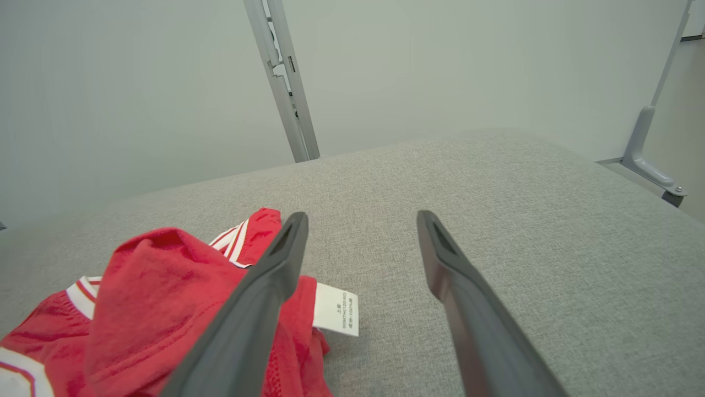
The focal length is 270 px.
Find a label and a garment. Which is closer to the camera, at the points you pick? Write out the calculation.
Label: at (336, 301), depth ~ 16.5 cm
Garment: at (101, 343), depth ~ 13.4 cm
Comparison: 13.4 < 16.5
Answer: garment
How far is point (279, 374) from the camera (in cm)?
11.4
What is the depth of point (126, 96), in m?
0.648
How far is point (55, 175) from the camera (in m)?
0.747
